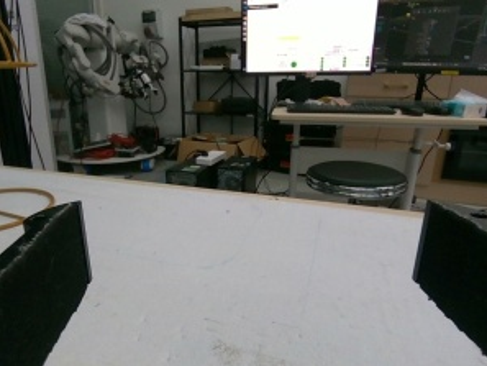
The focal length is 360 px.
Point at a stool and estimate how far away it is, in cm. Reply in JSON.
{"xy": [364, 181], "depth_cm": 109.4}
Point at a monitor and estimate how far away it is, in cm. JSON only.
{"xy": [305, 36], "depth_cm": 161.8}
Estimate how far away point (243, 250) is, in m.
0.36
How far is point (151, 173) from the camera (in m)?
3.00
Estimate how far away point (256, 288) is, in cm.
29.3
